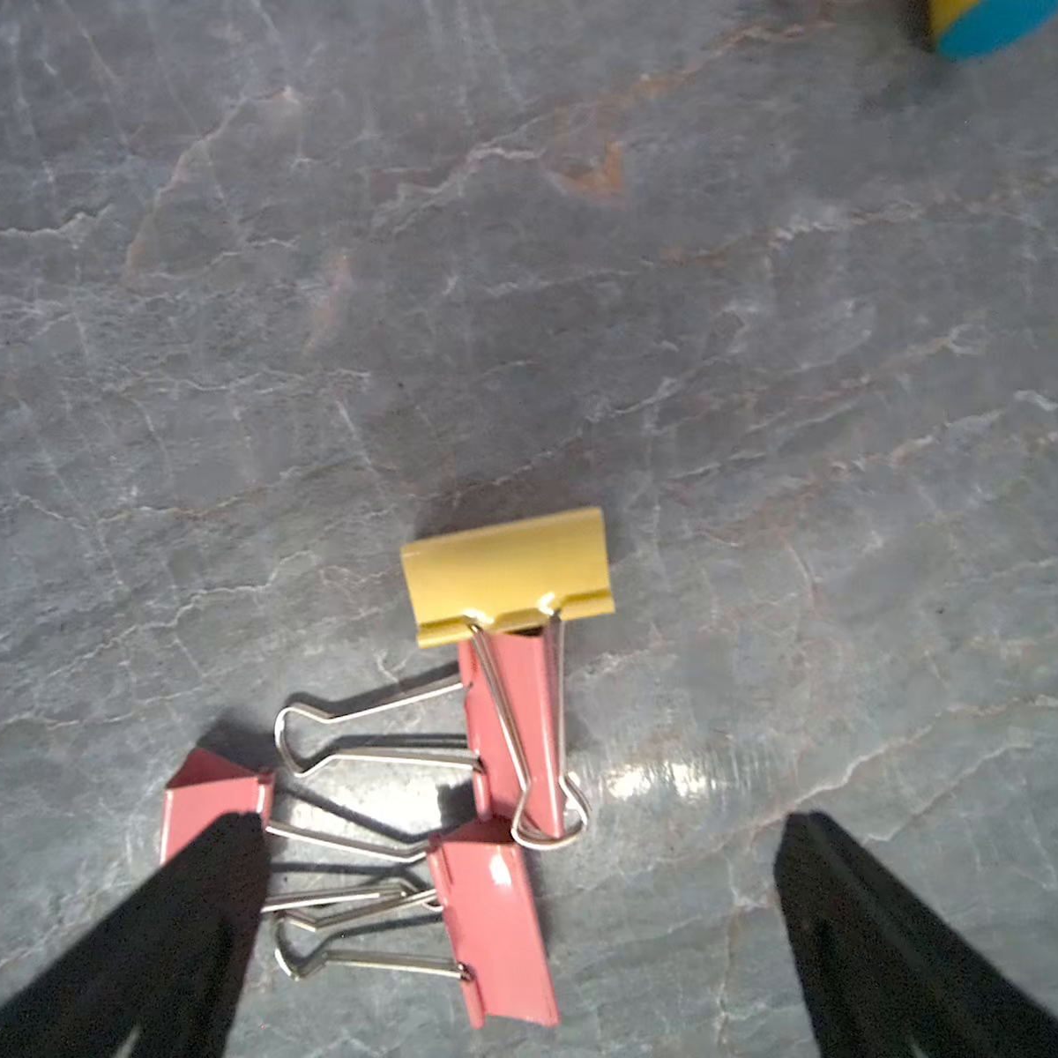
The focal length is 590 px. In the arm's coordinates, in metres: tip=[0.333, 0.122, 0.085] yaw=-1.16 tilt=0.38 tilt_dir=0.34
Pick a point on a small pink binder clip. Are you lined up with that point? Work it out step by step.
Small pink binder clip: at (497, 964)
Going straight down, the gripper lands at: (513, 703)
Offset right in the picture ≈ -0.004 m
Offset up in the picture ≈ -0.068 m
Picture right, in the arm's axes = (cos(yaw), sin(yaw)) = (cos(-1.16), sin(-1.16)) = (0.399, -0.917)
Picture up, in the arm's axes = (-sin(yaw), cos(yaw)) = (0.917, 0.399)
Move = offset right × picture right + offset up × picture up = -0.004 × (0.399, -0.917) + (-0.068) × (0.917, 0.399) = (-0.064, -0.023) m
Goal = tip + move = (0.333, 0.122) + (-0.064, -0.023) = (0.269, 0.099) m
Length of the move = √((-0.064)² + (-0.023)²) = 0.068 m
Lined up (within 0.02 m)? 0.068 ≥ 0.02, so no
